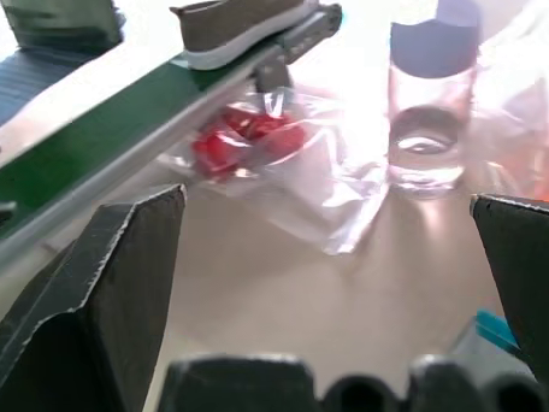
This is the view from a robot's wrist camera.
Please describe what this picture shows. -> The picture shows dark gripper jaws above a pale surface holding a clear plastic bag with red contents, a transparent bottle with a dark cap, and a green belt-like strip with a grey, white-soled shoe on it.
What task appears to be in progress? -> The open gripper appears to be positioned over a cluttered surface, possibly in preparation for picking up an item.
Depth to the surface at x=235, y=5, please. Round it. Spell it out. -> forty-three centimetres
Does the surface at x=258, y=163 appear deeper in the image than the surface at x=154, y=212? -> yes
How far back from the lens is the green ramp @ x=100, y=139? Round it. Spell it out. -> thirty-nine centimetres
